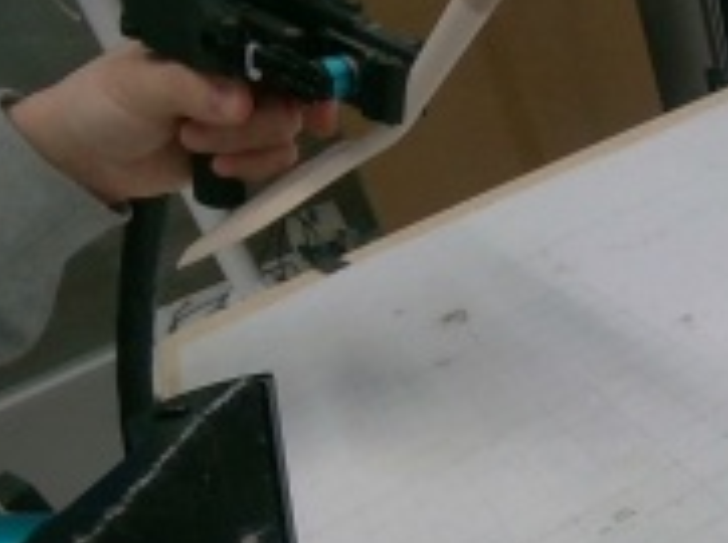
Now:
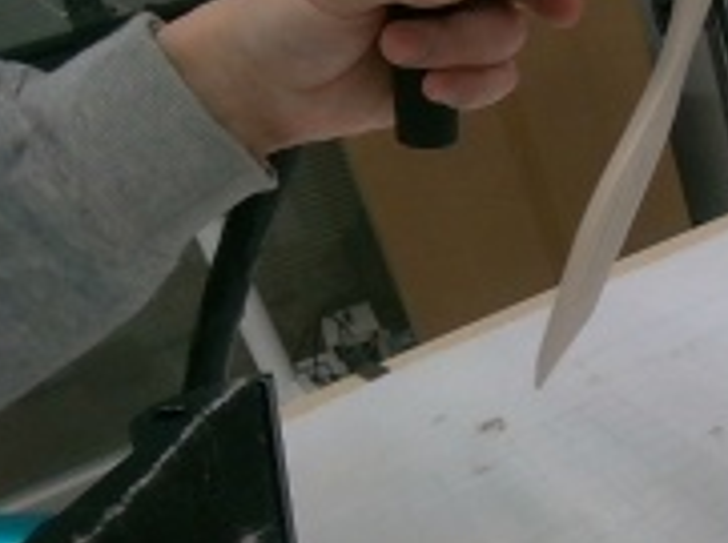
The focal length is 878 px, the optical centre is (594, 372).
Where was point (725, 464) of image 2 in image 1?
[696, 352]
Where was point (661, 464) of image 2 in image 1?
[629, 354]
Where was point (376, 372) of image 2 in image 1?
[337, 265]
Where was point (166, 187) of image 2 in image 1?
moved
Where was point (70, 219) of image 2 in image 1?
moved
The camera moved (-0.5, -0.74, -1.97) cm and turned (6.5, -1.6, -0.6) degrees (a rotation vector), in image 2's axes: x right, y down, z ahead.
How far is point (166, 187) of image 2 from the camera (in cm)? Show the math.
Match in image 1: it moved, so can't triangulate
Depth ~ 31.0 cm
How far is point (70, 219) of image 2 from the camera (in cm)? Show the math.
Match in image 1: it moved, so can't triangulate
Depth ~ 29.9 cm
